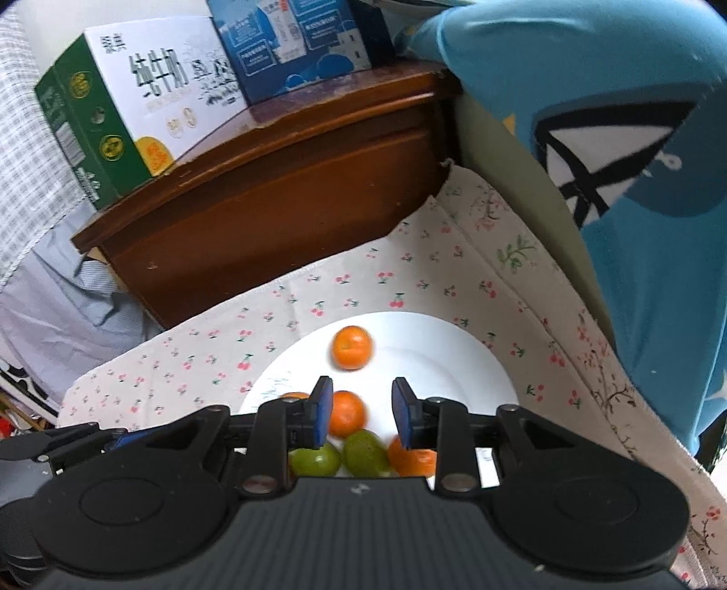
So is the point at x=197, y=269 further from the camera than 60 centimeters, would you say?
No
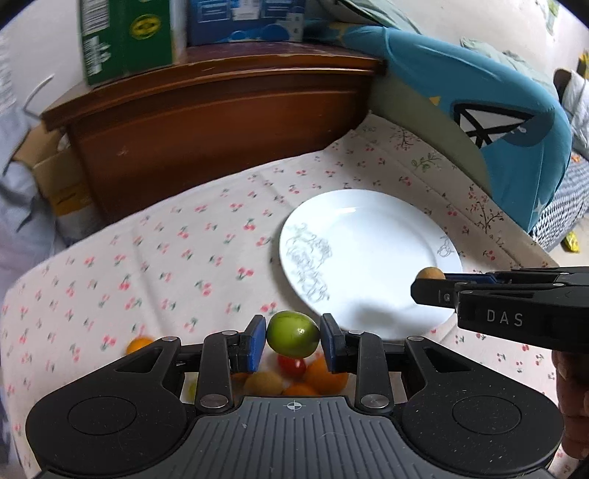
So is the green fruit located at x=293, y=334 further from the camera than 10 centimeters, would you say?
Yes
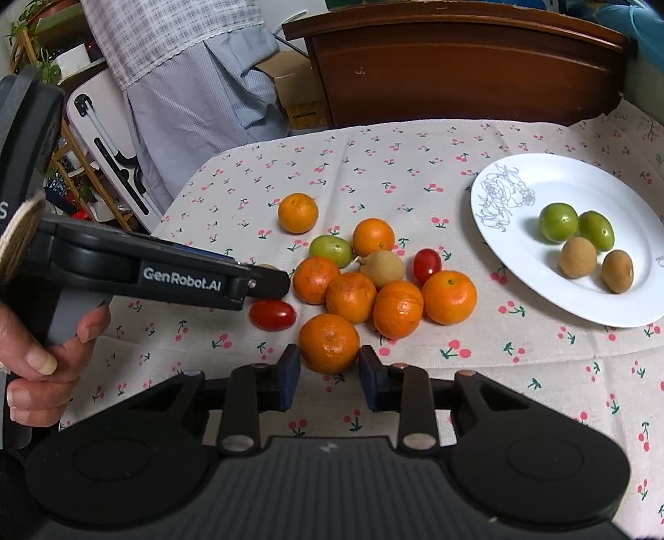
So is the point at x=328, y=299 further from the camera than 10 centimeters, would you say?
Yes
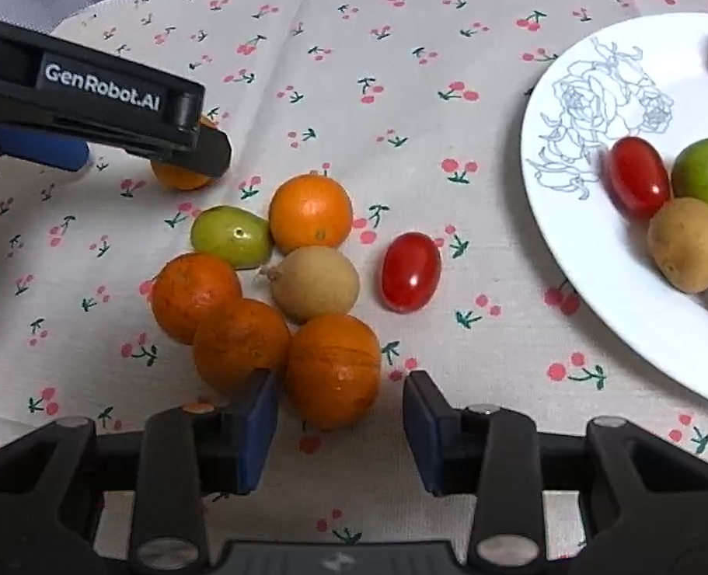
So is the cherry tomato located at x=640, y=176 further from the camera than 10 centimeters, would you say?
Yes
